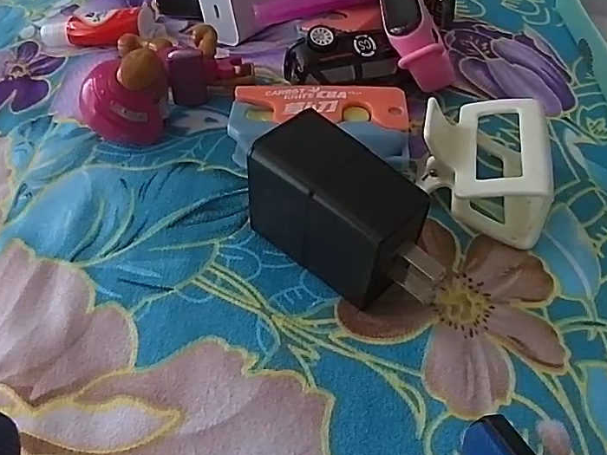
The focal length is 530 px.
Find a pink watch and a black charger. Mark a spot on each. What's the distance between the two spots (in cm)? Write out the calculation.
Pink watch: pixel (407, 22), depth ≈ 19.8 cm
Black charger: pixel (321, 198), depth ≈ 14.8 cm
Difference in the image plane ≈ 9.4 cm
Depth difference = 19.8 − 14.8 = 5.0 cm
Distance = √(difference in the image plane² + depth difference²) = √(9.4² + 5.0²) = 10.6 cm
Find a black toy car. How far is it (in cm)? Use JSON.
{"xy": [330, 56], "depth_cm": 21.2}
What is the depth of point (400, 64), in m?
0.20
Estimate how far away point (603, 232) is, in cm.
16.7
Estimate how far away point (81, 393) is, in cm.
16.4
